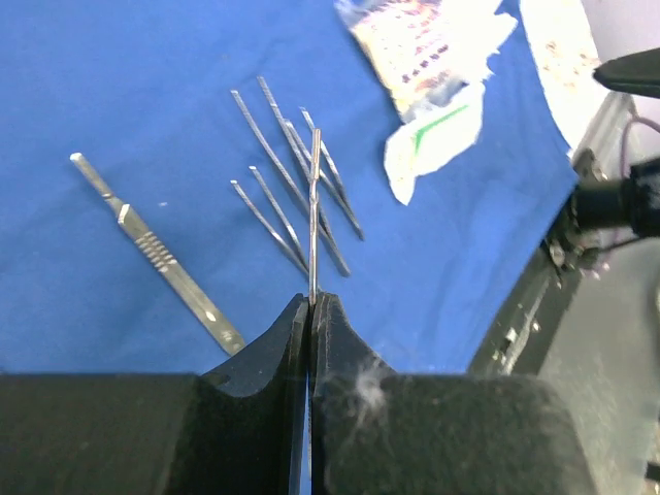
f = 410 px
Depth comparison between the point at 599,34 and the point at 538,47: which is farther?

The point at 599,34.

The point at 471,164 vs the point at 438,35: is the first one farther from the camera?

Yes.

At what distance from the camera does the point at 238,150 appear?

238 mm.

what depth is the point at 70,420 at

31 mm.

